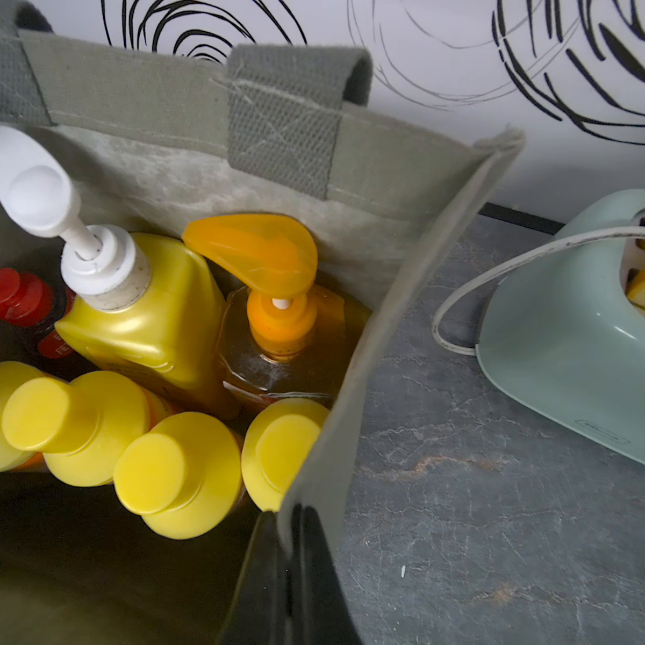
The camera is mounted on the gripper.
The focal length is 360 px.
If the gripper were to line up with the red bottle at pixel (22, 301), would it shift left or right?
Left.
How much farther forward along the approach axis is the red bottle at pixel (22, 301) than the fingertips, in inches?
4.9 inches.
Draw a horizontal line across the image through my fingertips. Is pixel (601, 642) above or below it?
Below.
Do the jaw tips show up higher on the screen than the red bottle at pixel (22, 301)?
No.
